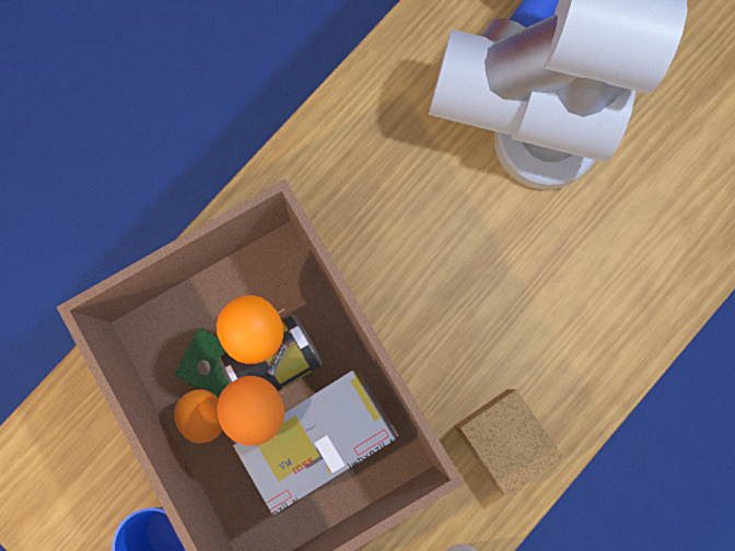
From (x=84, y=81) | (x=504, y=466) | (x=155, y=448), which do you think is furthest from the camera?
(x=84, y=81)

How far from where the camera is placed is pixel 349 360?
3.510 feet

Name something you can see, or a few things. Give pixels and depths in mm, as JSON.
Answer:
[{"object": "box", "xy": [318, 442], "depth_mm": 937}]

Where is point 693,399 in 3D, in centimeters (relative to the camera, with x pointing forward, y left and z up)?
(170.8, -68.1, -25.9)

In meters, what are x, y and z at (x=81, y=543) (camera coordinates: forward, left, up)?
(1.028, 0.371, -0.349)

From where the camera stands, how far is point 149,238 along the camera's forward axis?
1.72 meters

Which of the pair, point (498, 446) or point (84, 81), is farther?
point (84, 81)

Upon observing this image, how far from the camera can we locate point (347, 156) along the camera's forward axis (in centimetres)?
111.2

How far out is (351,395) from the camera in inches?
36.99

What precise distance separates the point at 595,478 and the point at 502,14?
990 millimetres

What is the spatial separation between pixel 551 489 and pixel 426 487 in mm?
214

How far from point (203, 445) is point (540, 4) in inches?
27.94

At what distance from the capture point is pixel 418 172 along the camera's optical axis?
1113mm

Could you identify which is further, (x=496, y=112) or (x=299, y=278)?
(x=299, y=278)

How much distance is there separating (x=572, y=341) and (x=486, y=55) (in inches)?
15.54

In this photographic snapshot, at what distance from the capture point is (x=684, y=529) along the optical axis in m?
1.67

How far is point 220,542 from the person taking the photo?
0.98 m

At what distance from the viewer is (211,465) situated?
1.04 meters
